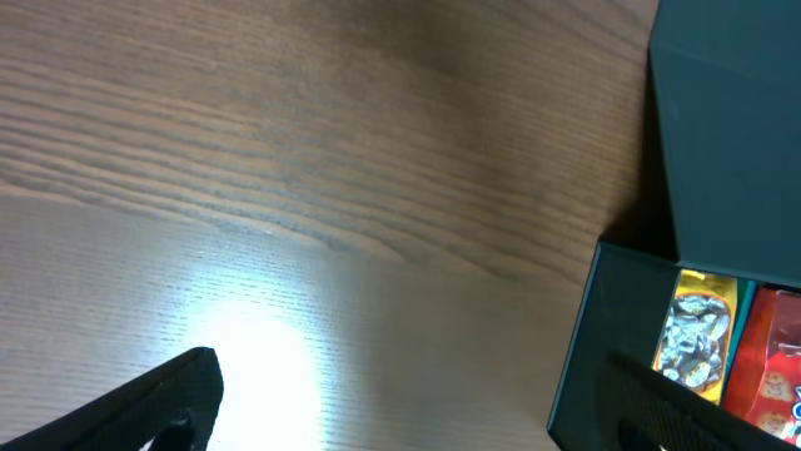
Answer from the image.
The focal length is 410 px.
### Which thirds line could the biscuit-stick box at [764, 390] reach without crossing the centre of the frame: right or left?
right

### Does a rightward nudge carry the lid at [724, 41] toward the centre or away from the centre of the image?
away from the centre

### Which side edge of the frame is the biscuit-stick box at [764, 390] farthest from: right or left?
left

